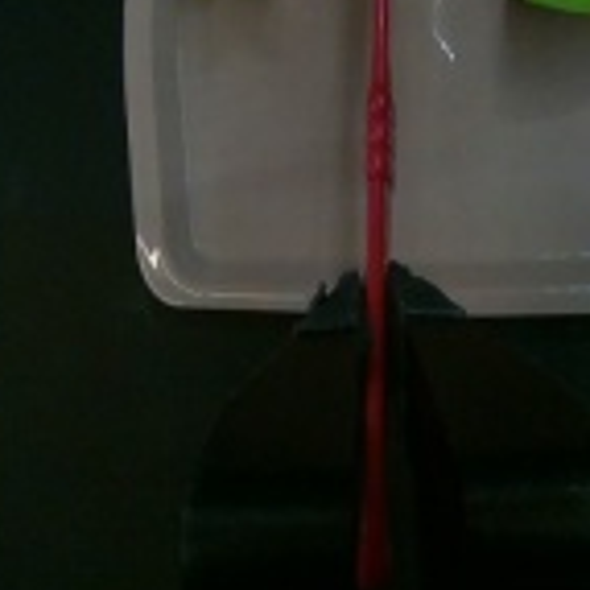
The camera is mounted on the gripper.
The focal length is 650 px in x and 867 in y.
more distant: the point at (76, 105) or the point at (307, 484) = point at (76, 105)
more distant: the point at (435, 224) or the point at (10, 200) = point at (10, 200)
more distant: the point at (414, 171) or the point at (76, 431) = point at (76, 431)
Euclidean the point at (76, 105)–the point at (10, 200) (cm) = 4.3
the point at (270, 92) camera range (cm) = 23.5
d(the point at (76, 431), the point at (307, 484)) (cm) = 21.2
